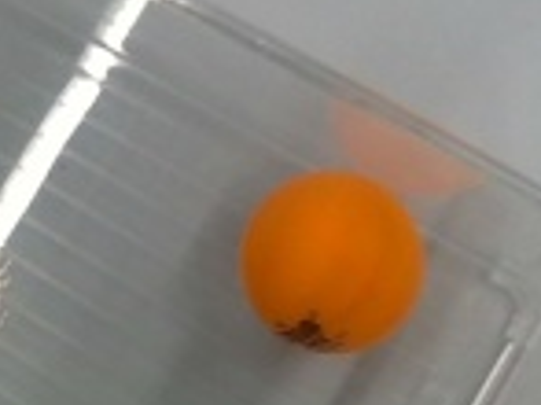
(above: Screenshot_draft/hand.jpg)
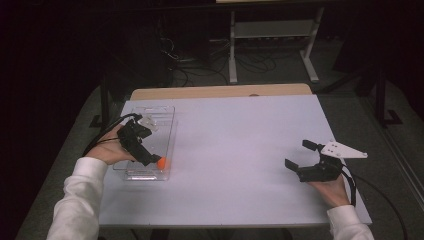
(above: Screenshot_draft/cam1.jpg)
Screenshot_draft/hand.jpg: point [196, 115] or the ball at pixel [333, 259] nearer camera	the ball at pixel [333, 259]
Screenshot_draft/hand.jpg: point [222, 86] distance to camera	0.216m
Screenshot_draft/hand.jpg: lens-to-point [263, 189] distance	0.212m
